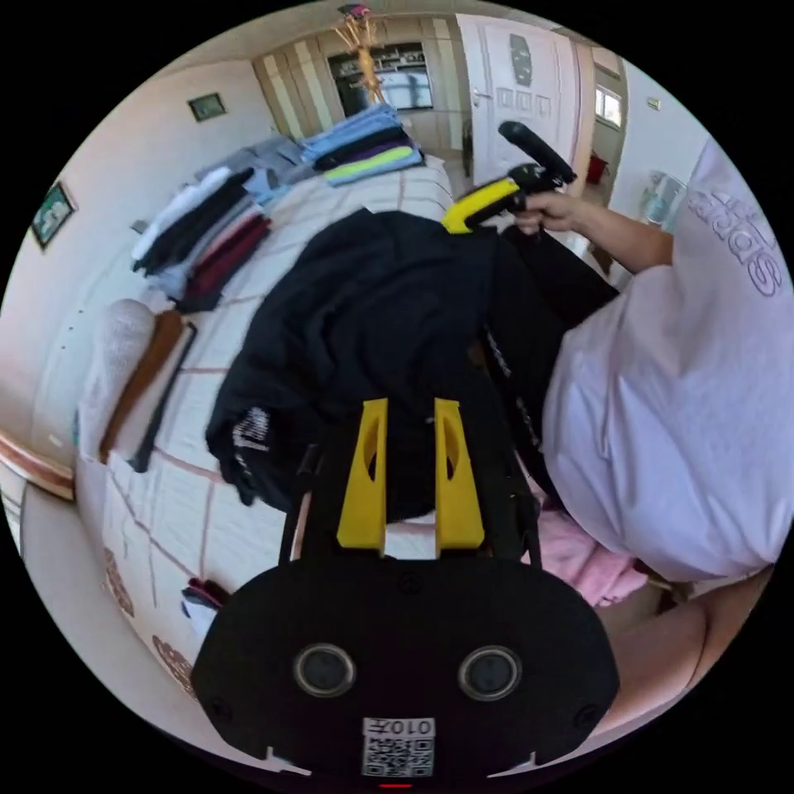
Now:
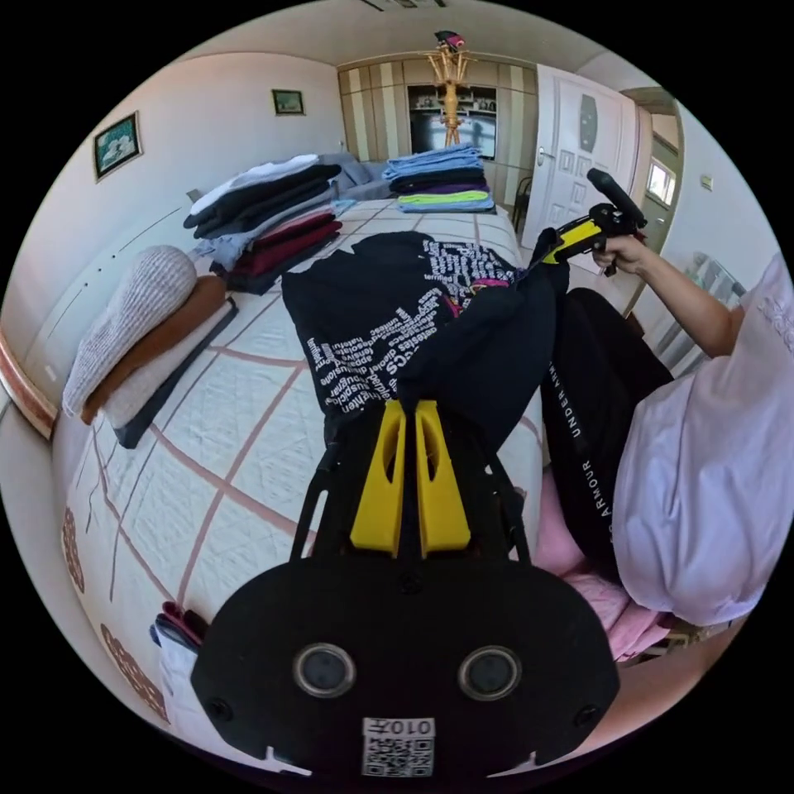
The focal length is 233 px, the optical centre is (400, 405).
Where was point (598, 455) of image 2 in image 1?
[529, 391]
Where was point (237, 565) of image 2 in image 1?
[236, 532]
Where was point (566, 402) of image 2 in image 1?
[496, 344]
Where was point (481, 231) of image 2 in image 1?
[407, 188]
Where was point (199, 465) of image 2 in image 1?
[197, 467]
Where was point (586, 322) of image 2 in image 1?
[514, 260]
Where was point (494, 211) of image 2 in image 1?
[423, 164]
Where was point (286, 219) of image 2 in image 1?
[216, 237]
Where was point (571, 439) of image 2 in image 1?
[505, 378]
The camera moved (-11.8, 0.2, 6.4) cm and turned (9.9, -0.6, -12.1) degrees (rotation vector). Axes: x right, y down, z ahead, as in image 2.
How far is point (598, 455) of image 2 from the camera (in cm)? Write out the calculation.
Match in image 1: (529, 391)
Lens distortion: too large to triangulate
Depth by eye ≈ 32.0 cm
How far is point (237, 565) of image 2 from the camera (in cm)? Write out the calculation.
Match in image 1: (236, 532)
Lens distortion: too large to triangulate
Depth by eye ≈ 20.7 cm
